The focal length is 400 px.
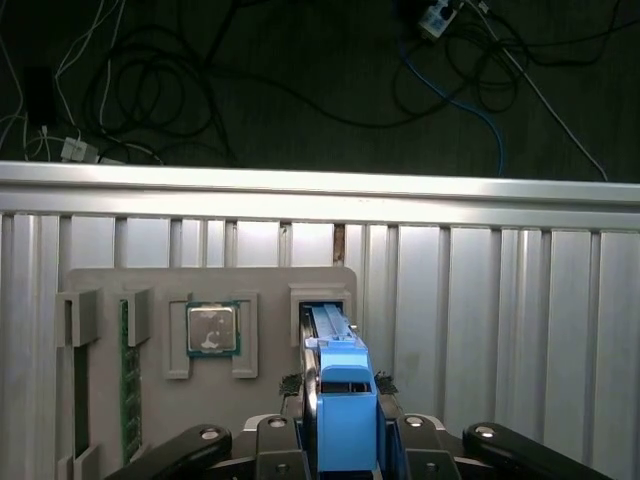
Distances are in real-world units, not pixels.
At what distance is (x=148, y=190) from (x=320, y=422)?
0.735 feet

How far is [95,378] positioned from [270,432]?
0.227 m

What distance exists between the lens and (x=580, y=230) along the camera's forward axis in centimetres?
30.3

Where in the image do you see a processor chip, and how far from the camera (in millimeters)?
(212, 330), 269 millimeters

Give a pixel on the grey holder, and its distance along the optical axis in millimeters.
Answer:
[260,285], 281 millimeters

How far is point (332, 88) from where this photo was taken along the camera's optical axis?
1.104m

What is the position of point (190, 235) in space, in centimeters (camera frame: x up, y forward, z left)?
(0.7, 28.7, 9.4)

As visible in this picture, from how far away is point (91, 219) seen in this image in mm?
283

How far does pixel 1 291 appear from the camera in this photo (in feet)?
0.921

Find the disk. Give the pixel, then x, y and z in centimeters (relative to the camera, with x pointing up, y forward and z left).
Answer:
(330, 335), at (-3.9, 17.1, -0.5)

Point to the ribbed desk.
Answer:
[500,330]

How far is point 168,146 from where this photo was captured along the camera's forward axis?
1.093 metres

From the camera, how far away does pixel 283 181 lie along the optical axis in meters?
0.289

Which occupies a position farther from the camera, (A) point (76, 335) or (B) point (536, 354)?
(B) point (536, 354)

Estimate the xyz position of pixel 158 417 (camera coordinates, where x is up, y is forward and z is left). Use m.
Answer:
(-0.123, 0.279, 0.115)

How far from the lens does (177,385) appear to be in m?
0.280

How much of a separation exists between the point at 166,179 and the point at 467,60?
110.3cm

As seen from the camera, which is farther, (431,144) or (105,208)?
(431,144)

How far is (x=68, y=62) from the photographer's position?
1.093 metres

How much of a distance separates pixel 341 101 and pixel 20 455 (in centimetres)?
103.0

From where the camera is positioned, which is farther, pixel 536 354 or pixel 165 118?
pixel 165 118
